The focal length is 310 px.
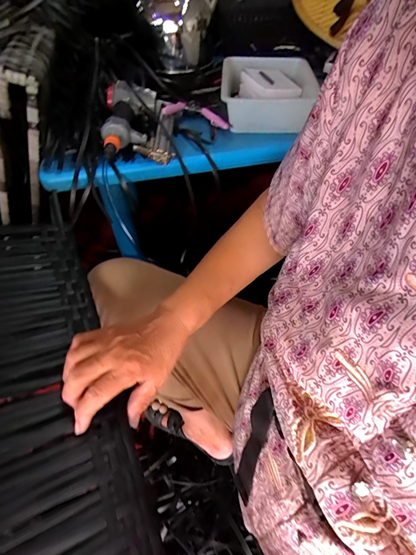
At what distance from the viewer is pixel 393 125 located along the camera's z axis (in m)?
0.191

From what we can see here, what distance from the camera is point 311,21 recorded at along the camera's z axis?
0.938 meters

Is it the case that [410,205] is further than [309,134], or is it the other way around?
[309,134]

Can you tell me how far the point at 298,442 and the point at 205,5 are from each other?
982mm

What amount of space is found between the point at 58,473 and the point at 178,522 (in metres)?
0.472

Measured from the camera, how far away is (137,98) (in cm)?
68.2

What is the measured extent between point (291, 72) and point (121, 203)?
0.543m

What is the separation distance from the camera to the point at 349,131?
218mm

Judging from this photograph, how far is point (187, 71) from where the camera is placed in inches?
32.95

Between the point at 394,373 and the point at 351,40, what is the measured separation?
0.215 m

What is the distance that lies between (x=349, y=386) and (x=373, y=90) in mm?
192

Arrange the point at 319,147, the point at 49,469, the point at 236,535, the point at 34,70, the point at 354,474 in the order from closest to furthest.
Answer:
the point at 354,474, the point at 319,147, the point at 49,469, the point at 34,70, the point at 236,535

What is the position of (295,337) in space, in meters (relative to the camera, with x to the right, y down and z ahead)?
(0.069, 0.047, 0.244)

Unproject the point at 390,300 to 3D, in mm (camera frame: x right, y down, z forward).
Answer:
(106, 13, 181)

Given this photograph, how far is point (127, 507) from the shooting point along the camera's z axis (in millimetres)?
288

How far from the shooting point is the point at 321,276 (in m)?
0.248

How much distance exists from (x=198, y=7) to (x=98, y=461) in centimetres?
97.7

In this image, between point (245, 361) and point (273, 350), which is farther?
point (245, 361)

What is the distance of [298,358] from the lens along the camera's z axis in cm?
23.4

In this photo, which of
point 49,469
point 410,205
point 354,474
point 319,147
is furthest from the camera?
point 49,469

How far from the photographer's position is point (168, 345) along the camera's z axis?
0.354 meters

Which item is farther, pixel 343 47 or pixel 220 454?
pixel 220 454

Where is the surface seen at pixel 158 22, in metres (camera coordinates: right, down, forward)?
(-0.124, -0.637, 0.775)
